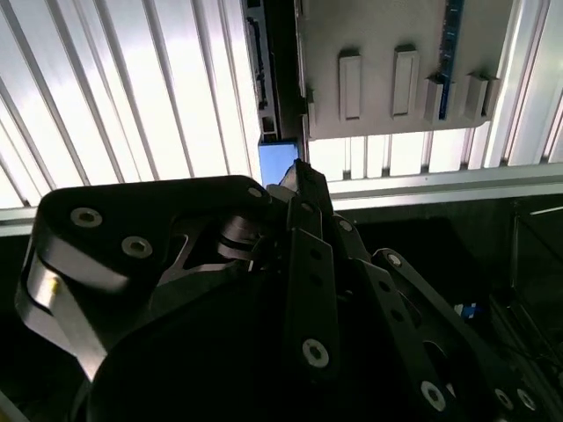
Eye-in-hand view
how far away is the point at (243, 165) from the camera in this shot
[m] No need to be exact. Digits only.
0.36
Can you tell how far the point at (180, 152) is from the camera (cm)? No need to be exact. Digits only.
35
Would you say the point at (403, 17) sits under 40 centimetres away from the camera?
yes
